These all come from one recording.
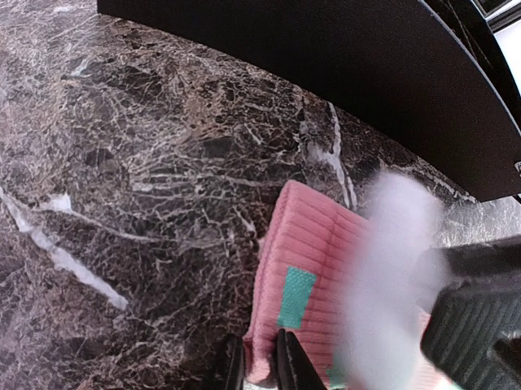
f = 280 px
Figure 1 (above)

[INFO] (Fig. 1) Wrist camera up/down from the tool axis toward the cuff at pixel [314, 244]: up
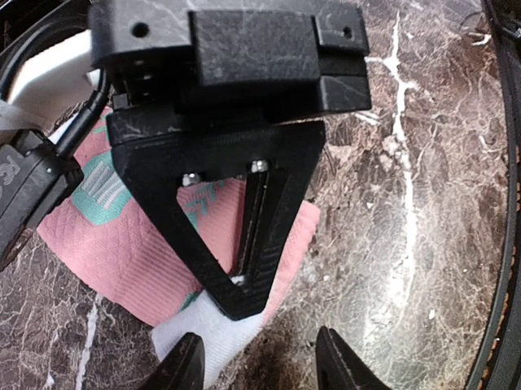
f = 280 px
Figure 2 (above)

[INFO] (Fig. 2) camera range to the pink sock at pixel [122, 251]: 132 mm
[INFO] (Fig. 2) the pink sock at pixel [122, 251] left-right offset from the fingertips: left: 70 mm
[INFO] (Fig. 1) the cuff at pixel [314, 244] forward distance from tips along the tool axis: 30 mm
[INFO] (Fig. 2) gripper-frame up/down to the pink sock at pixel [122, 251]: up: 4 mm
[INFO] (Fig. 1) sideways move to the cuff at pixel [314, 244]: right: 22 mm
